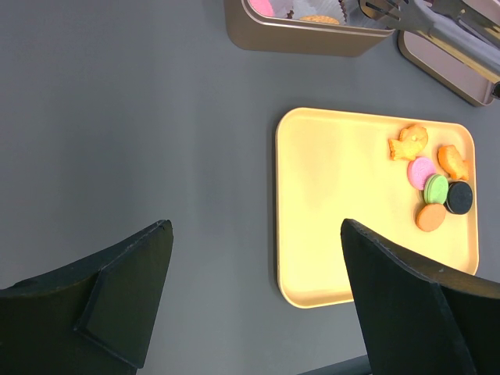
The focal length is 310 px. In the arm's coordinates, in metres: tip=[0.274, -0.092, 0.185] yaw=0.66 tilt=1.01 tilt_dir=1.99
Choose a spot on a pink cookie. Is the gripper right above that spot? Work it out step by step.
Pink cookie: at (420, 168)
Spot straight below the gripper: (198, 222)
Offset right in the picture ≈ 0.289 m
Offset up in the picture ≈ 0.068 m
Picture right, in the arm's axes = (cos(yaw), sin(yaw)) = (cos(0.66), sin(0.66)) = (0.790, 0.613)
Picture up, in the arm's axes = (-sin(yaw), cos(yaw)) = (-0.613, 0.790)
Move = offset right · picture right + offset up · picture up = 0.289 · (0.790, 0.613) + 0.068 · (-0.613, 0.790) = (0.187, 0.231) m
Target = tip + move = (0.274, -0.092) + (0.187, 0.231) = (0.461, 0.139) m
Length of the move = √(0.187² + 0.231²) = 0.297 m
Lined up (within 0.02 m)? 0.297 ≥ 0.02, so no
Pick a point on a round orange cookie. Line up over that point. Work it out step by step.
Round orange cookie: at (431, 216)
Spot straight below the gripper: (198, 222)
Offset right in the picture ≈ 0.302 m
Offset up in the picture ≈ 0.004 m
Picture right, in the arm's axes = (cos(yaw), sin(yaw)) = (cos(0.66), sin(0.66)) = (0.790, 0.613)
Picture up, in the arm's axes = (-sin(yaw), cos(yaw)) = (-0.613, 0.790)
Move = offset right · picture right + offset up · picture up = 0.302 · (0.790, 0.613) + 0.004 · (-0.613, 0.790) = (0.236, 0.188) m
Target = tip + move = (0.274, -0.092) + (0.236, 0.188) = (0.510, 0.096) m
Length of the move = √(0.236² + 0.188²) = 0.302 m
Lined up before moving (within 0.02 m)? 0.302 ≥ 0.02, so no
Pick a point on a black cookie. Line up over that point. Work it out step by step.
Black cookie: at (458, 201)
Spot straight below the gripper: (198, 222)
Offset right in the picture ≈ 0.351 m
Offset up in the picture ≈ 0.025 m
Picture right, in the arm's axes = (cos(yaw), sin(yaw)) = (cos(0.66), sin(0.66)) = (0.790, 0.613)
Picture up, in the arm's axes = (-sin(yaw), cos(yaw)) = (-0.613, 0.790)
Move = offset right · picture right + offset up · picture up = 0.351 · (0.790, 0.613) + 0.025 · (-0.613, 0.790) = (0.262, 0.235) m
Target = tip + move = (0.274, -0.092) + (0.262, 0.235) = (0.536, 0.143) m
Length of the move = √(0.262² + 0.235²) = 0.352 m
Lined up before moving (within 0.02 m)? 0.352 ≥ 0.02, so no
